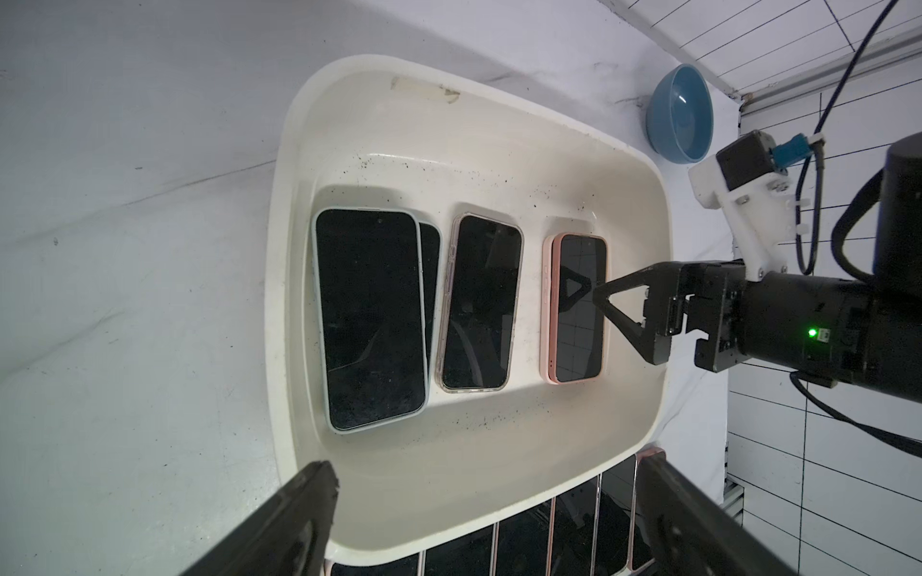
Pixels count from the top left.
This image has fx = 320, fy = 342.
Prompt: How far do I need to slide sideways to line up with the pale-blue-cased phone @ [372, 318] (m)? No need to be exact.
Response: Left by 0.07 metres

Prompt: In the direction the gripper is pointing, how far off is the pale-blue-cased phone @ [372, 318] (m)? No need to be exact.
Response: 0.14 metres

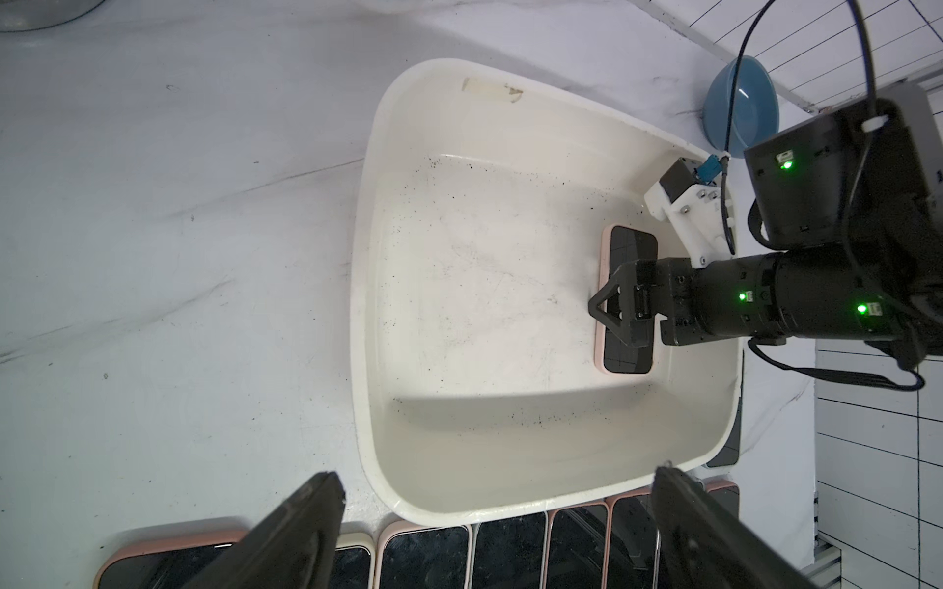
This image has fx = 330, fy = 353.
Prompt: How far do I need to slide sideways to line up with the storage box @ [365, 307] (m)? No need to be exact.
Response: Left by 0.07 metres

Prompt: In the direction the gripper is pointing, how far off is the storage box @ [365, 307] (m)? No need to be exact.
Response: 0.10 metres

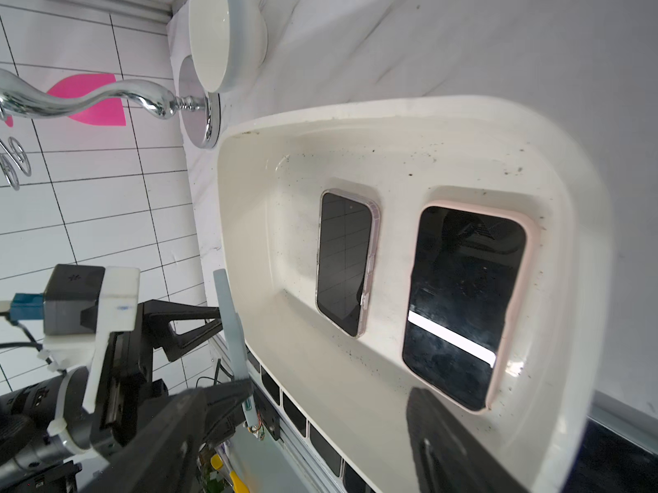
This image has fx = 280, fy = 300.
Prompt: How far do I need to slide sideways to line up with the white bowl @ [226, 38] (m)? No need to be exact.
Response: Left by 0.09 metres

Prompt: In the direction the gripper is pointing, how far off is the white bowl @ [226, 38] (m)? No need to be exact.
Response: 0.29 metres

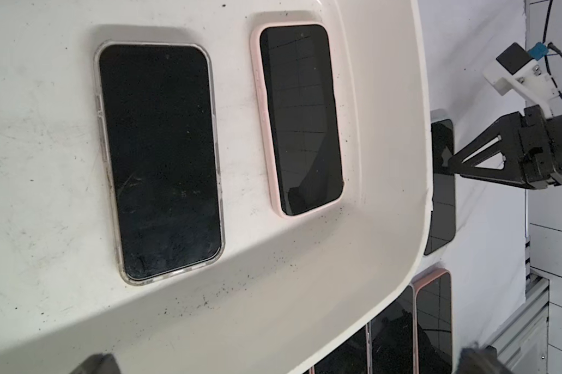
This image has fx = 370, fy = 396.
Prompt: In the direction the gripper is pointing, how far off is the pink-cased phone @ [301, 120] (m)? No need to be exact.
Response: 0.23 metres

